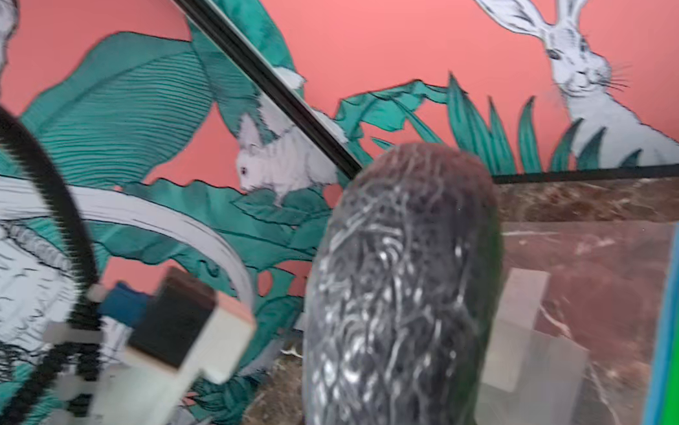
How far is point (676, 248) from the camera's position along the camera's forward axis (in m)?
0.417

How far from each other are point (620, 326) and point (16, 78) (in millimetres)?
820

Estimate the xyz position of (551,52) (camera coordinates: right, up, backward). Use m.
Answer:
(0.246, 0.172, -0.470)

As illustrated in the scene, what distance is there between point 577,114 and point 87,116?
27.82 inches

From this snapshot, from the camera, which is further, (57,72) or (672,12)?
(57,72)

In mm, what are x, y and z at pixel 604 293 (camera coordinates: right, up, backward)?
(285, -81, -448)

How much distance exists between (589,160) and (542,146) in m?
0.065

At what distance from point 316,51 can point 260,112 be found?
18.9cm

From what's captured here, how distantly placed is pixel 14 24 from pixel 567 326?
32.07 inches

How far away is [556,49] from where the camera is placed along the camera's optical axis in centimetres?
46.4

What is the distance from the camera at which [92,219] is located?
70.4 centimetres

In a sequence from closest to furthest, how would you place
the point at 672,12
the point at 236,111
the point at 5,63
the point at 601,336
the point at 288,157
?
the point at 672,12, the point at 601,336, the point at 5,63, the point at 236,111, the point at 288,157

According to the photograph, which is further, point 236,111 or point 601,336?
point 236,111

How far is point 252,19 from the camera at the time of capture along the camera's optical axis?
746 mm

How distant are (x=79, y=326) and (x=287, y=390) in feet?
1.938

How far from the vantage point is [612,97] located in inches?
18.50

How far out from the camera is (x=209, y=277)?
801 mm

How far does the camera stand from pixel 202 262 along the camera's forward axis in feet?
2.602

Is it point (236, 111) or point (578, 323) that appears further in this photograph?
point (236, 111)

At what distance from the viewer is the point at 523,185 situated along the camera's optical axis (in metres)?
0.618

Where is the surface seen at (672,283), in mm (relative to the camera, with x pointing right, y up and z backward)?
(328, -65, -403)

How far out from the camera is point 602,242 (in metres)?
0.481

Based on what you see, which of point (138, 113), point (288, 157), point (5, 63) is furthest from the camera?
point (288, 157)
